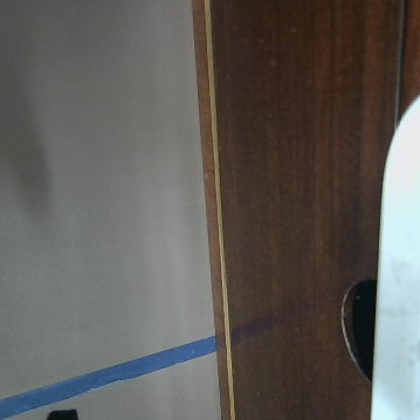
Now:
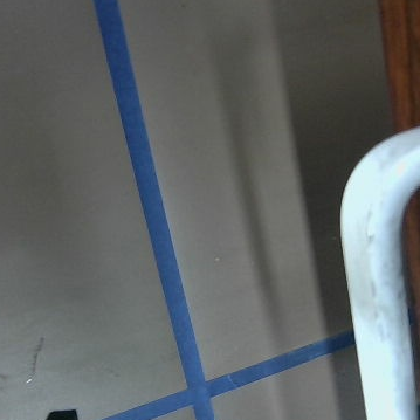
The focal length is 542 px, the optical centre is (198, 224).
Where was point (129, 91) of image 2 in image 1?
out of view
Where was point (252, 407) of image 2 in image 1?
out of view
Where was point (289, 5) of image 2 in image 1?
out of view
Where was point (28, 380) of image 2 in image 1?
out of view
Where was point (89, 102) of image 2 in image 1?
out of view
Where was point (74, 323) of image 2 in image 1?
out of view
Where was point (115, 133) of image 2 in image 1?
out of view
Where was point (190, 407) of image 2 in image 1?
out of view
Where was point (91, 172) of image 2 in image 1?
out of view
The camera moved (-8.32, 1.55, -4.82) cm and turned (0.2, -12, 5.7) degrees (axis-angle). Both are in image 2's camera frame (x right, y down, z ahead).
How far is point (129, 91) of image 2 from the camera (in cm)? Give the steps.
In image 1: out of view, so can't triangulate
Depth by eye ≈ 23.8 cm
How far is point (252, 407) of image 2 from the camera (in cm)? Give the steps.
In image 1: out of view, so can't triangulate
Depth by eye ≈ 29.8 cm
